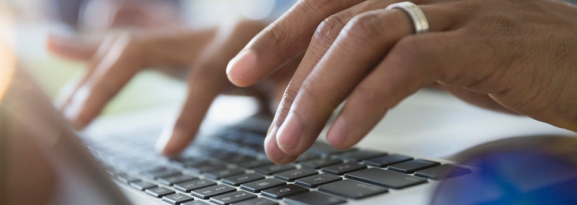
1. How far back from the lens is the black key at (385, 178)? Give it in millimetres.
254 mm
